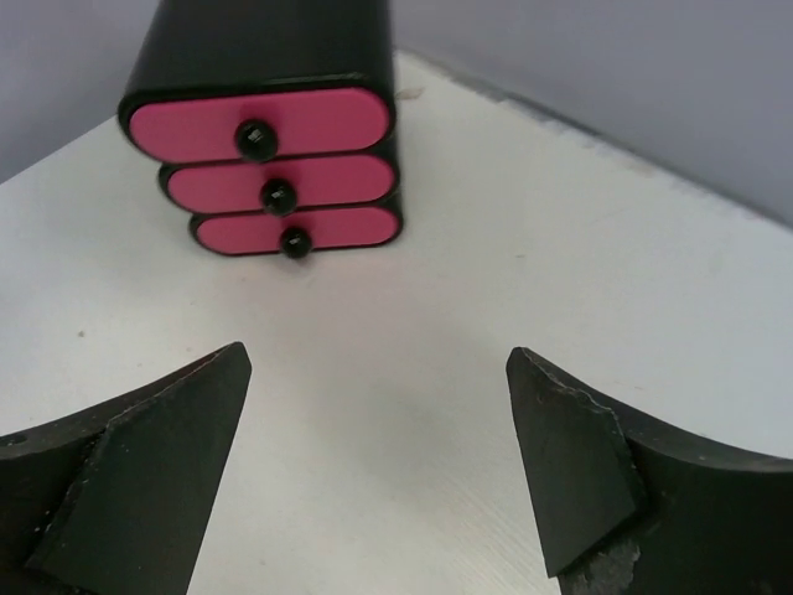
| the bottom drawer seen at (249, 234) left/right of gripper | Left |
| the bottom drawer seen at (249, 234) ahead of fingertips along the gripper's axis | 24.4 cm |
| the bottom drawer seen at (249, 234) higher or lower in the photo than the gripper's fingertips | Higher |
